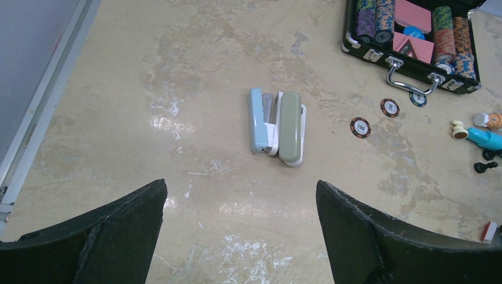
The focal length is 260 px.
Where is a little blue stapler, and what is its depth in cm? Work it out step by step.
Pixel: (277, 135)
Edge pixels: (273, 155), (278, 92)
Span in pixels = √((278 - 273)² + (155 - 92)²) = 63 px
Physical span ≈ 9.8 cm
Depth = focal length × physical span / span in pixels = 260 × 9.8 / 63 = 40.4 cm
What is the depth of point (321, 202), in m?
0.135
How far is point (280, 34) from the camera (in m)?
0.480
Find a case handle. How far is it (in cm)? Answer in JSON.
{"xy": [394, 62], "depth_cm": 47.8}
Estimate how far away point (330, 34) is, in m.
0.511
